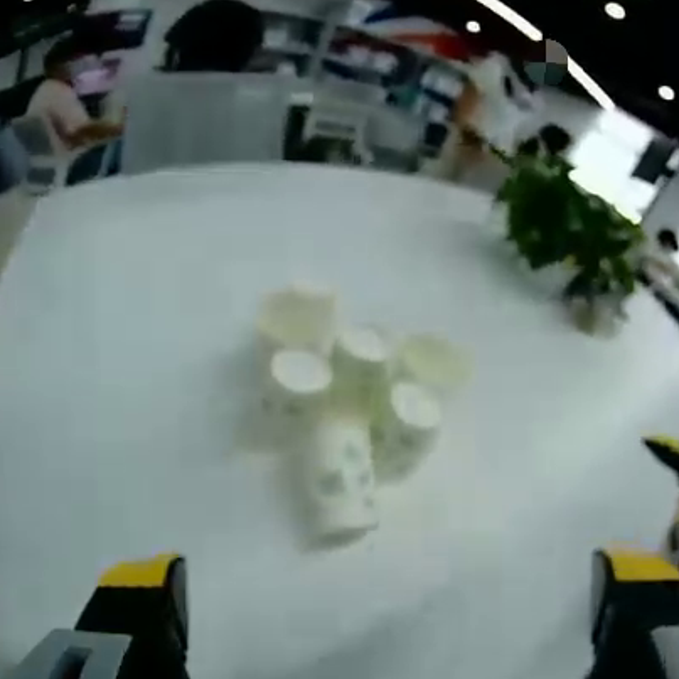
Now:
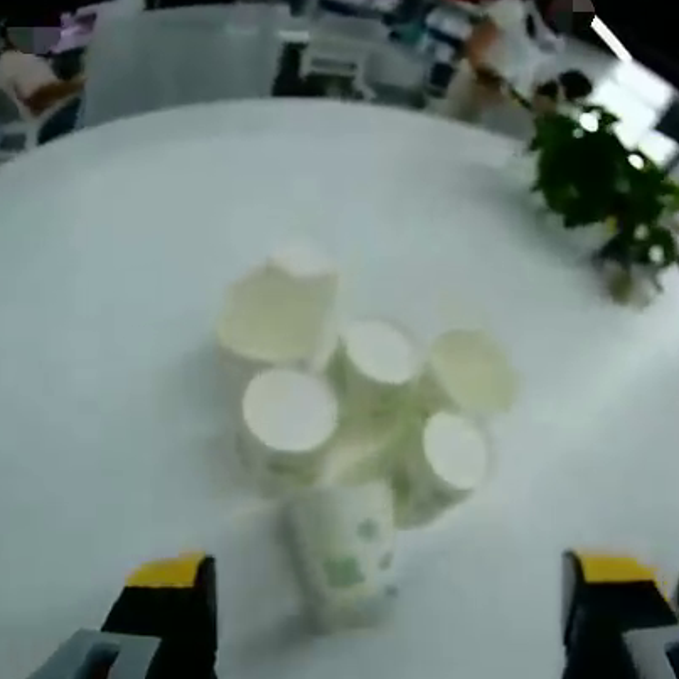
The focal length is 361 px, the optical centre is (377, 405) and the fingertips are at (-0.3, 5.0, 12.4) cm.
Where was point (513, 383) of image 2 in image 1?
[467, 369]
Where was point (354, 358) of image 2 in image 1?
[346, 346]
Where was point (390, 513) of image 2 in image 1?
[367, 447]
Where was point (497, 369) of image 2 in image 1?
[456, 362]
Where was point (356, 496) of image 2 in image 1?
[343, 430]
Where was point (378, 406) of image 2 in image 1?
[362, 381]
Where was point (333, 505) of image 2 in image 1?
[325, 435]
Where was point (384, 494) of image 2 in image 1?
[364, 435]
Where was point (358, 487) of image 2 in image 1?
[344, 426]
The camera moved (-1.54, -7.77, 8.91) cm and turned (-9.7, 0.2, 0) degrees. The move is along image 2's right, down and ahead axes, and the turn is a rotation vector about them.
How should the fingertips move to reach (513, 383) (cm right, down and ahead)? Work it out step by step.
Match in image 1: (467, 369)
Lens distortion: small
Corrected for the turn = (467, 369) rotated by (9.7, -0.2, 0) degrees = (469, 306)
Disparity in y = 306 - 383 = -77 px
Pixels from centre = 306 - 405 = -99 px
Depth = (focal length * move down - pixels from centre * move ahead) / disparity = (361 * (-7.77) - (-99) * 8.91) / (-77) = (-2804.97 - (-882.09)) / (-77) = -1922.88 / (-77) = 25.0 cm
Right of the camera: about 9.9 cm
Down from the camera: about -1.6 cm
Offset = (right, down, depth) - fingertips = (9.9, -1.6, 25.0) - (-0.3, 5.0, 12.4) = (10.2, -6.6, 12.6) cm
Between the fingers? no
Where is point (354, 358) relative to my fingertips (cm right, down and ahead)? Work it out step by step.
Match in image 1: (346, 346)
Lens distortion: small
Corrected for the turn = (346, 346) rotated by (9.7, -0.2, 0) degrees = (343, 281)
Disparity in y = 281 - 358 = -77 px
Pixels from centre = 281 - 405 = -124 px
Depth = (focal length * move down - pixels from centre * move ahead) / disparity = (361 * (-7.77) - (-124) * 8.91) / (-77) = (-2804.97 - (-1104.84)) / (-77) = -1700.13 / (-77) = 22.1 cm
Right of the camera = (x - centre x) * depth / focal length = (354 - 377) * 22.1 / 361 = -1.4 cm
Down from the camera = (y - centre y) * depth / focal length = (358 - 405) * 22.1 / 361 = -2.9 cm
Offset = (right, down, depth) - fingertips = (-1.4, -2.9, 22.1) - (-0.3, 5.0, 12.4) = (-1.1, -7.9, 9.7) cm
Between the fingers? no
